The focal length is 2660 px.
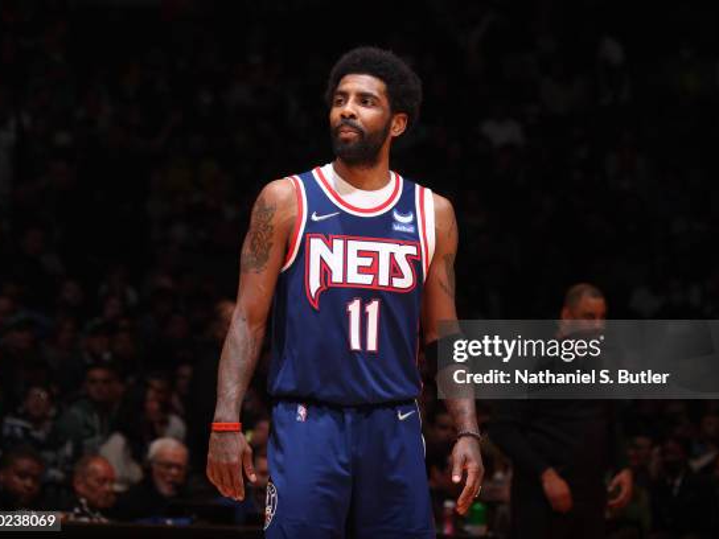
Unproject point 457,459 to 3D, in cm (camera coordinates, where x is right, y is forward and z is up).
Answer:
(31, 830, -59)

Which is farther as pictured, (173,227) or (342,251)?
(173,227)

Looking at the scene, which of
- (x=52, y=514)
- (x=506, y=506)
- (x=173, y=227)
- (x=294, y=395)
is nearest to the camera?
(x=294, y=395)

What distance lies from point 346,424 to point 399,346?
361 millimetres

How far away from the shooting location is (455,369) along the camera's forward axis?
28.0 ft

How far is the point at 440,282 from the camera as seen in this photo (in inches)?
338

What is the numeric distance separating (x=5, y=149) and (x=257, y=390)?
5.97 meters

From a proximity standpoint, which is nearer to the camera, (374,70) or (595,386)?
(374,70)

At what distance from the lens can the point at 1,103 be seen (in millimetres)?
21567

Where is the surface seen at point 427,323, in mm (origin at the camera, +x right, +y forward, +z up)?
(222, 8664, -174)

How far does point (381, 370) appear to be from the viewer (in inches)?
320

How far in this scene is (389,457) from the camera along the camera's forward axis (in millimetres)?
8007

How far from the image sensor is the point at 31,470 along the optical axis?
47.2 ft

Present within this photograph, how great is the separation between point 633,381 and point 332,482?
9.34 m

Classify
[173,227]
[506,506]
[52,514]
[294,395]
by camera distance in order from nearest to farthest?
[294,395], [52,514], [506,506], [173,227]

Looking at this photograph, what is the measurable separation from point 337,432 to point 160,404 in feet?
32.6

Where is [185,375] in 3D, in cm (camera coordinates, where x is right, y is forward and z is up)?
(-122, 1859, -74)

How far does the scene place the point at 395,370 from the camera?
818 centimetres

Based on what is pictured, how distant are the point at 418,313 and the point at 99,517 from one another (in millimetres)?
6273

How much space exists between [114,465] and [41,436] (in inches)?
24.9

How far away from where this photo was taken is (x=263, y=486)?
1544cm

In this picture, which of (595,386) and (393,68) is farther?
(595,386)

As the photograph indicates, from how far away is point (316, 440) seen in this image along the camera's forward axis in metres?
7.92
